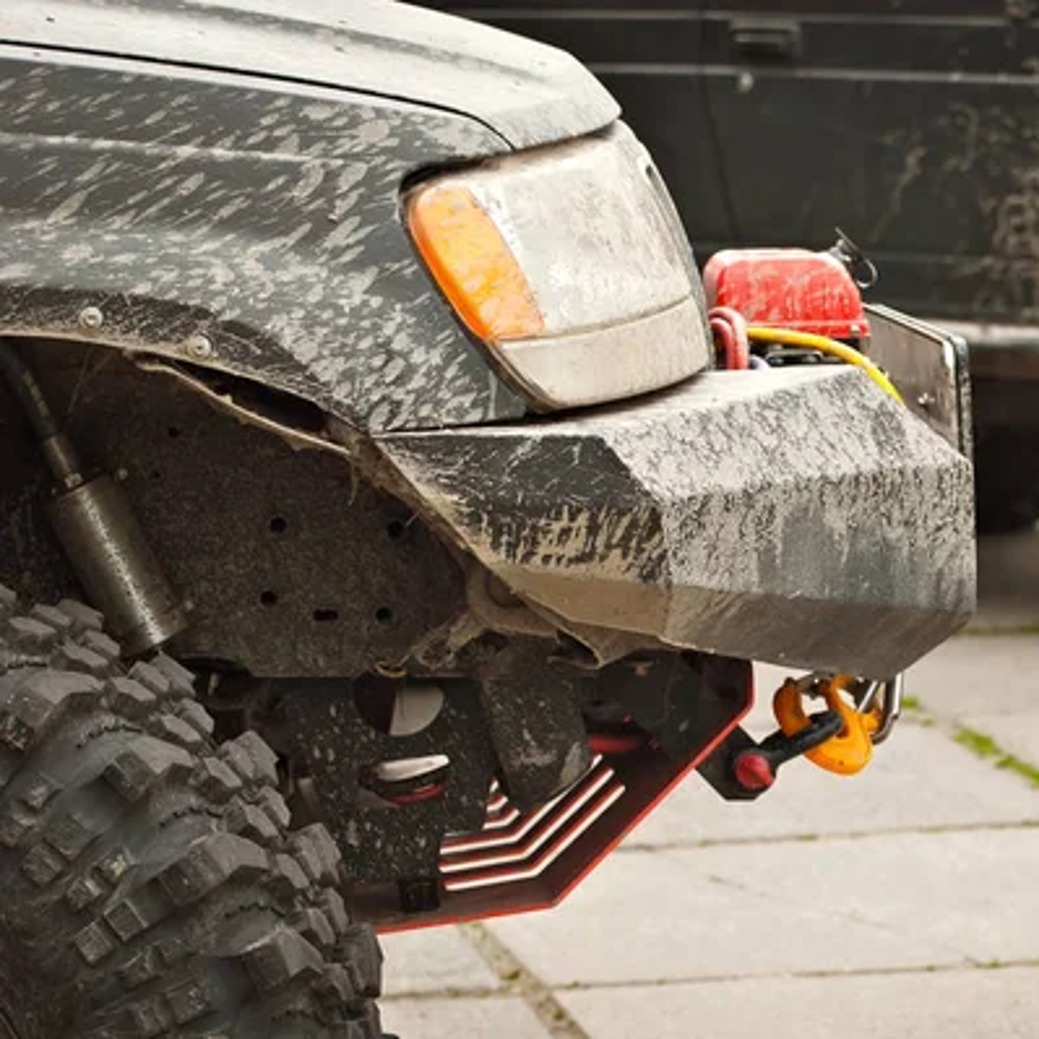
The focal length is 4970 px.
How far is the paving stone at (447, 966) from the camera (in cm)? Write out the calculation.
Edges: (384, 987), (499, 981)
True span: about 18.8 cm
Span in the image = sqrt((499 - 384)^2 + (987 - 981)^2) = 115 px
Distance from the camera = focal length * true span / span in the image = 4970 * 18.8 / 115 = 812.5 cm
